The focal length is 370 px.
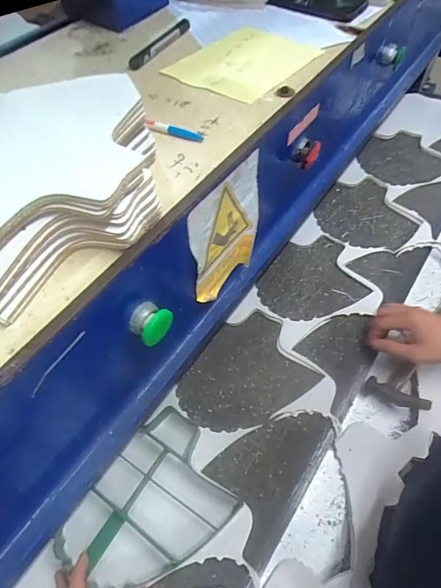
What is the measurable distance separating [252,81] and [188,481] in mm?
579

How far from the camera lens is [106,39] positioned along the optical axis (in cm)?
55.1

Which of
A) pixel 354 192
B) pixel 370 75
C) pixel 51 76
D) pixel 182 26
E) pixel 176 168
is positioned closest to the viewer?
pixel 176 168

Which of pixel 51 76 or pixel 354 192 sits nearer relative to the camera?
pixel 51 76

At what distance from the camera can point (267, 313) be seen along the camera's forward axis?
64.6 centimetres

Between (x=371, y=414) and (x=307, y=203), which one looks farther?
(x=307, y=203)

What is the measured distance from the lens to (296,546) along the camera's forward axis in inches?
19.19

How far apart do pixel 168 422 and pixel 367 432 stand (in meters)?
0.299

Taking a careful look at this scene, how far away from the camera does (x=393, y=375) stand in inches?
23.39

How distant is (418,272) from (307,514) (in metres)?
0.479

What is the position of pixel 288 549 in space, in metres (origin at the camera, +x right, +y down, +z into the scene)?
(0.088, 0.333, 0.485)

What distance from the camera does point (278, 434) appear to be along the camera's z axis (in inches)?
21.29

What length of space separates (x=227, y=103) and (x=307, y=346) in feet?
1.254

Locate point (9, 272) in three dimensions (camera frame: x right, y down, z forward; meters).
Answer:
(-0.152, -0.015, 0.268)

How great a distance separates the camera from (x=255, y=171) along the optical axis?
1.402ft

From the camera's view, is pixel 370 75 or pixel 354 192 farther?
pixel 354 192

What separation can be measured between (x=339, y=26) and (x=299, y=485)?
0.683 meters

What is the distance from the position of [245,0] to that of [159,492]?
0.787m

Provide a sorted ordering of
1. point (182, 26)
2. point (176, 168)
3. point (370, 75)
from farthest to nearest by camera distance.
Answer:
point (370, 75) → point (182, 26) → point (176, 168)

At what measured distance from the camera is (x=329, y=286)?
2.235 feet

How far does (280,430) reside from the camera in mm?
544

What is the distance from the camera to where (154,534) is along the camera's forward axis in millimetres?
464

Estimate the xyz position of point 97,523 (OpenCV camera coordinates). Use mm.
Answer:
(-158, 295, 478)
